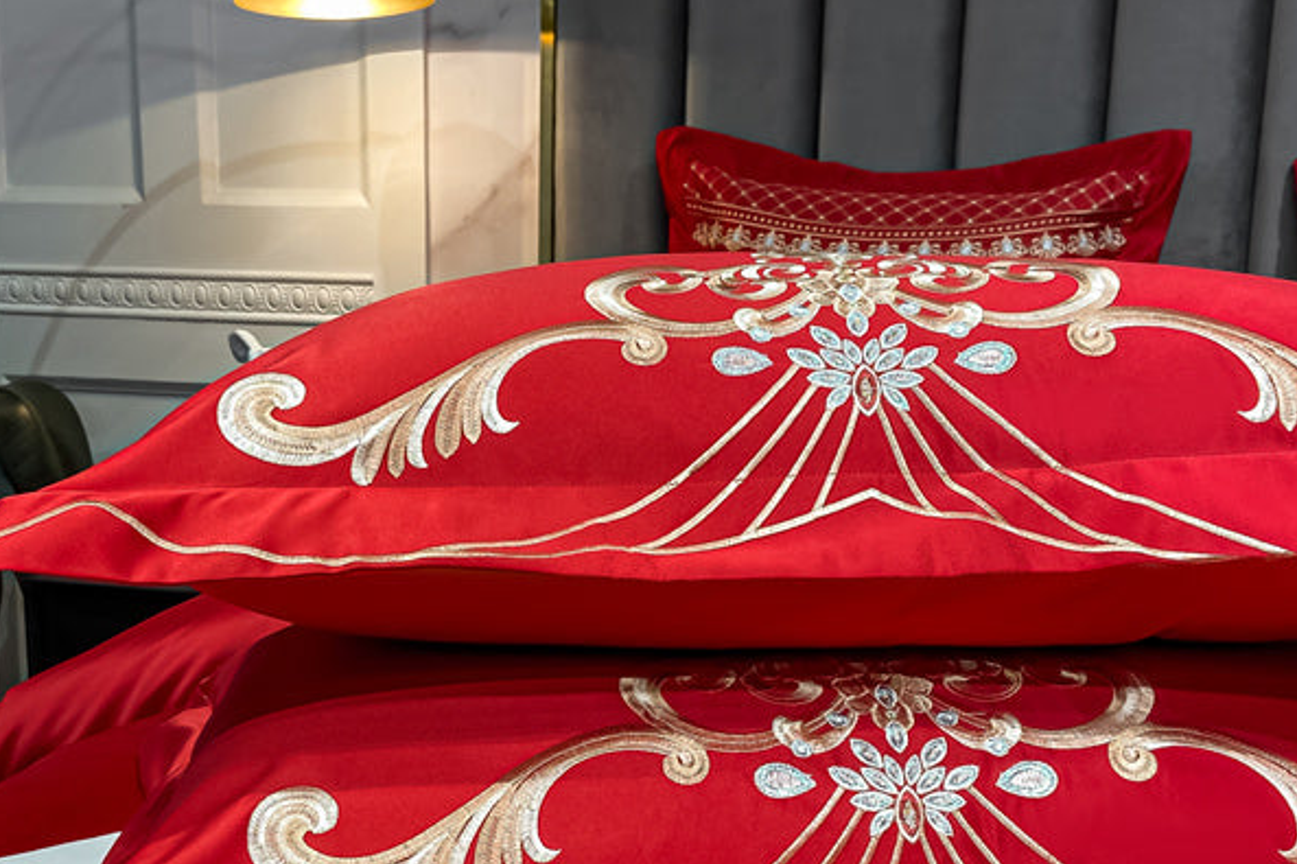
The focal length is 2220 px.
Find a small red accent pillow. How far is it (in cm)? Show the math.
Position in the image: (926, 202)
Endpoints: (668, 197), (1171, 202)
Span in the image = sqrt((1171 - 668)^2 + (202 - 197)^2) = 503 px
Actual span: about 49.1 cm
Distance from the camera = focal length * actual span / span in the image = 2220 * 49.1 / 503 = 216.7 cm
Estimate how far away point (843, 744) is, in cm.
121.3
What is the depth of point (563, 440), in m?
1.233
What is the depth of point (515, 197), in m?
2.725
